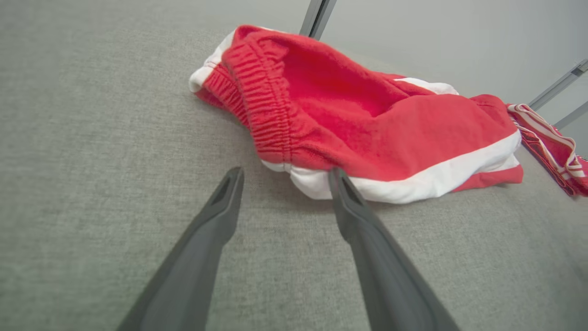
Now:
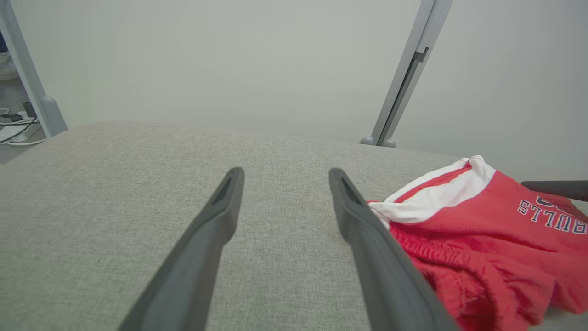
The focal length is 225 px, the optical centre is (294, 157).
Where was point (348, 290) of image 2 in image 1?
[188, 123]
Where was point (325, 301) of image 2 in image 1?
[154, 129]
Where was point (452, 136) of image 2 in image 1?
[377, 50]
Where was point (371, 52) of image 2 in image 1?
out of view
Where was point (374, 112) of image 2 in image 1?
[301, 11]
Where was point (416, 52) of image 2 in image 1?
out of view
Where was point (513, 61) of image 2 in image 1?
out of view
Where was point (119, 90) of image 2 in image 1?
out of view
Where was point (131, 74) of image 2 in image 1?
out of view
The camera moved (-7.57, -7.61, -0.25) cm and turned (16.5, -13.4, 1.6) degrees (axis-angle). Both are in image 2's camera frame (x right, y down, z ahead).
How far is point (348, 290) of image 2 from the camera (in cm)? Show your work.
Same point in image 1: (188, 123)
Lens distortion: small
Without the rotation = (188, 123) rotated by (-16.5, 13.4, -1.6) degrees = (247, 191)
Parallax in x = 247 − 348 = -101 px
Pixels from centre = 247 − 294 = -47 px
Depth = (focal length × move right − pixels from centre × move ahead) ÷ parallax = (225 × (-7.57) − (-47) × (-0.25)) ÷ (-101) = (-1703.25 − 11.75) ÷ (-101) = -1715 ÷ (-101) = 17.0 cm
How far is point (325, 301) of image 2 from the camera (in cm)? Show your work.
Same point in image 1: (154, 129)
Lens distortion: small
Without the rotation = (154, 129) rotated by (-16.5, 13.4, -1.6) degrees = (218, 197)
Parallax in x = 218 − 325 = -107 px
Pixels from centre = 218 − 294 = -76 px
Depth = (focal length × move right − pixels from centre × move ahead) ÷ parallax = (225 × (-7.57) − (-76) × (-0.25)) ÷ (-107) = (-1703.25 − 19) ÷ (-107) = -1722.25 ÷ (-107) = 16.1 cm
